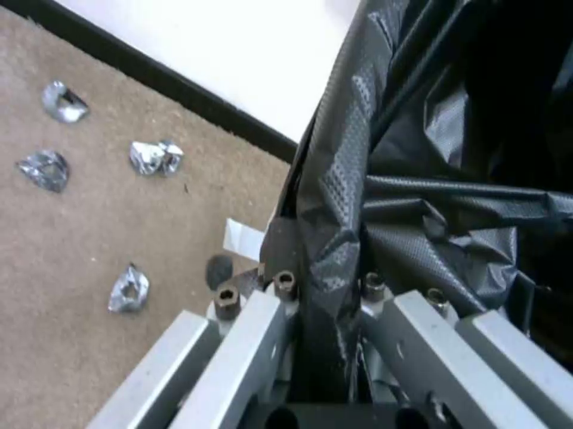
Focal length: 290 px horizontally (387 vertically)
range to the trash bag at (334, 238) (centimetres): 10
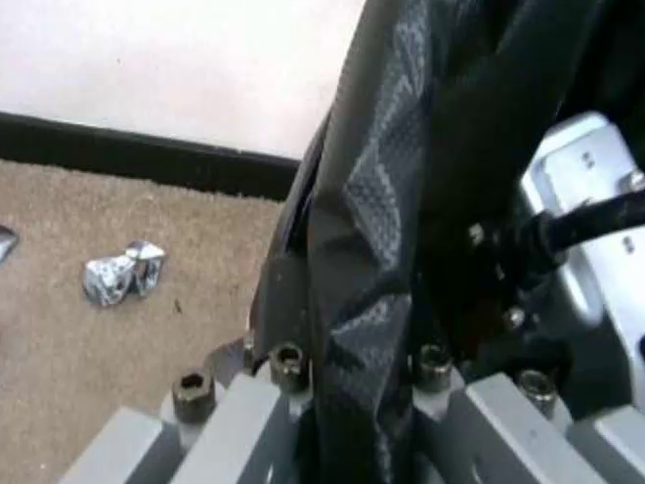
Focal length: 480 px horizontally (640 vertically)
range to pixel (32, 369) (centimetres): 48
